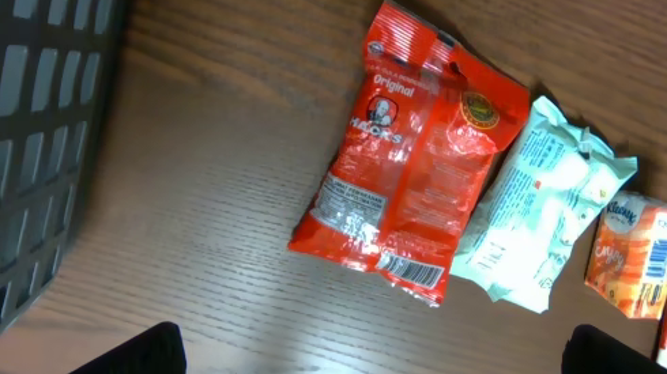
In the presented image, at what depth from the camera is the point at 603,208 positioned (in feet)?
0.968

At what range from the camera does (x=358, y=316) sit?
1.047 ft

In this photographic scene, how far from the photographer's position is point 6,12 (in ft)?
0.506

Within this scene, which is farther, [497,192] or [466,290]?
[466,290]

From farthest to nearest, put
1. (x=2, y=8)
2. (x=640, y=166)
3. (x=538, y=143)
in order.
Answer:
(x=640, y=166) > (x=538, y=143) > (x=2, y=8)

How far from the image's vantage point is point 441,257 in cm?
27.7

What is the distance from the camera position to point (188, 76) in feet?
0.935

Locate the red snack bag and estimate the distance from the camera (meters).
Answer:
(409, 151), 0.261 meters

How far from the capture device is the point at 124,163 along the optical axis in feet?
0.972

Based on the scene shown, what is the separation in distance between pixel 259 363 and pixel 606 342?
28.8 centimetres

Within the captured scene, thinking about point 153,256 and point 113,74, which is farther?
point 153,256

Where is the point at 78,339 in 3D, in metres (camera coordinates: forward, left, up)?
(0.322, 0.178, -0.107)

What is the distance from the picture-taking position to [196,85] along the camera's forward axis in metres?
0.286

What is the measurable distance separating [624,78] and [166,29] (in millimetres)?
298

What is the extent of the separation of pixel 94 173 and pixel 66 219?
0.041 meters

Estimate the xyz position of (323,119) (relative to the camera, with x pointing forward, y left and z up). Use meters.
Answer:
(0.290, 0.006, 0.044)

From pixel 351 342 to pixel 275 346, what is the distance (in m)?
0.055

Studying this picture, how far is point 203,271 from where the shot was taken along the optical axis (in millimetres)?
312
